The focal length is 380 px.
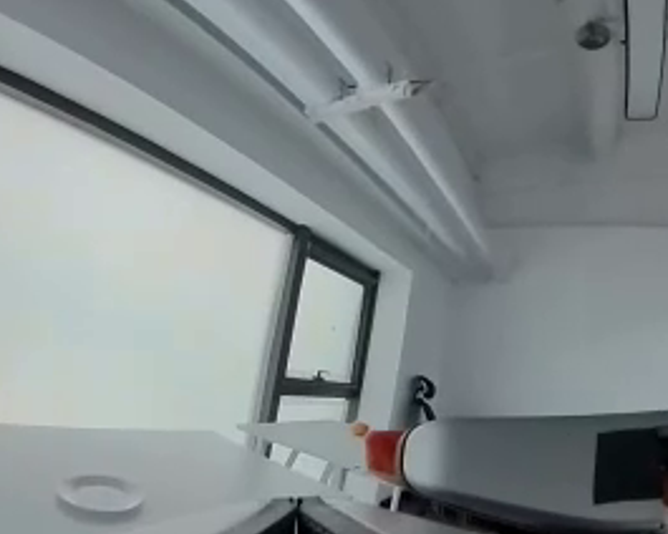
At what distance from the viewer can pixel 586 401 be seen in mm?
2429

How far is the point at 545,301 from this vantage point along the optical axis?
8.991 feet

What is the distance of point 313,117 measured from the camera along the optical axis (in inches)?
51.80

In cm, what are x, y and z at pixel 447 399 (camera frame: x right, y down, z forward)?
(92.6, 104.7, 290.2)

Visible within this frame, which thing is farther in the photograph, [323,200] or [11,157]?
[323,200]

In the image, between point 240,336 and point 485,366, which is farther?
point 485,366

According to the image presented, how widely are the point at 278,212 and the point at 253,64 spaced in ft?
2.294

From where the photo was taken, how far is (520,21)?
170.2 centimetres

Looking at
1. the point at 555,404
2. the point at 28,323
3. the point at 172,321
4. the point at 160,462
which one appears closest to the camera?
the point at 160,462

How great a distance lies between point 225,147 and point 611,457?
1.301 meters

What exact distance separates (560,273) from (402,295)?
137.2cm

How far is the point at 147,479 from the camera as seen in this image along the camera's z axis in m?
0.556

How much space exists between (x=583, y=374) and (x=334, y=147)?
240.4 cm

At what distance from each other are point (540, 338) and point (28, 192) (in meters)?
3.120

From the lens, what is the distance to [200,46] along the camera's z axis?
106.0cm

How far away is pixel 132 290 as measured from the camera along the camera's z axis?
3.842 ft

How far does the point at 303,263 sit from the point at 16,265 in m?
1.223

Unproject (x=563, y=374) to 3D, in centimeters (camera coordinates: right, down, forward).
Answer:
(171.0, 75.3, 255.5)

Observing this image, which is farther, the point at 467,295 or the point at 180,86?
the point at 467,295

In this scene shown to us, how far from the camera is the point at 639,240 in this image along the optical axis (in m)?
2.471

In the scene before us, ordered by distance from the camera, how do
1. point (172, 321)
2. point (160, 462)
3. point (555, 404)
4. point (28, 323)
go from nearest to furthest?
point (160, 462)
point (28, 323)
point (172, 321)
point (555, 404)

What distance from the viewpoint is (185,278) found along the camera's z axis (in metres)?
1.343

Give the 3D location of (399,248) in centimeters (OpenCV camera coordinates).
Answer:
(37.5, -11.0, 218.1)
